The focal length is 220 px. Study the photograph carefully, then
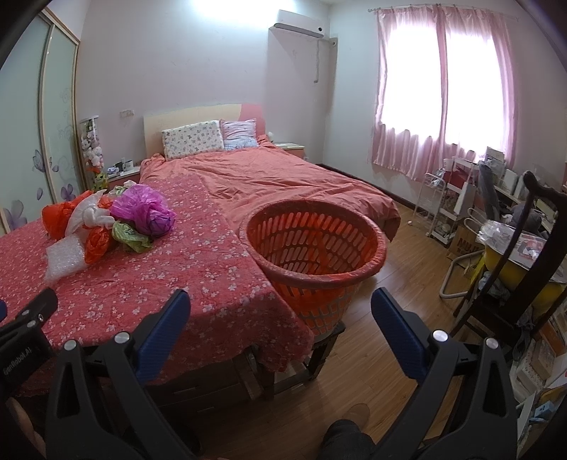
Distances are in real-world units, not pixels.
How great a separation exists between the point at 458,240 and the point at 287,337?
5.965ft

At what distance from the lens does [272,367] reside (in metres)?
0.36

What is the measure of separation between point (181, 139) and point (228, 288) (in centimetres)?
229.4

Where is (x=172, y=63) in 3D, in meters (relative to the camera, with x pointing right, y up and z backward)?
(-1.270, 1.943, -1.699)

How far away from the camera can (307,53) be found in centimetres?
240.0

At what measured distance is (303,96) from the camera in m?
2.75

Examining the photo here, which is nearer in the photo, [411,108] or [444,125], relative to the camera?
[444,125]

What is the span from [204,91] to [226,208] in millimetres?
2035

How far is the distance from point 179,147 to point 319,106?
219.3cm

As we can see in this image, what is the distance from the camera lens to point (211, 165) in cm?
177.5

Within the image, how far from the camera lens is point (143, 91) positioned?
1.70m

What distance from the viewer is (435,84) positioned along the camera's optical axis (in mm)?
1452

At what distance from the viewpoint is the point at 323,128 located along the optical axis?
3184mm

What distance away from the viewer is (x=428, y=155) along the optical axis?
6.030 feet

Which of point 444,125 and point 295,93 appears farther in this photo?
point 295,93

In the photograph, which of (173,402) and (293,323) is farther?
(173,402)

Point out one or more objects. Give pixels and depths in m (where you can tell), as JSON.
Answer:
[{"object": "dark chair", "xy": [514, 276]}, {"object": "bed", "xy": [284, 184], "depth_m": 1.364}, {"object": "orange slatted basket", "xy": [315, 244], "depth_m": 0.562}, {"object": "wooden floor", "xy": [390, 354]}, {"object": "wire rack", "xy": [439, 209]}]

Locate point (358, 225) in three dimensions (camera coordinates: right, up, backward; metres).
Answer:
(0.169, 0.013, -0.465)
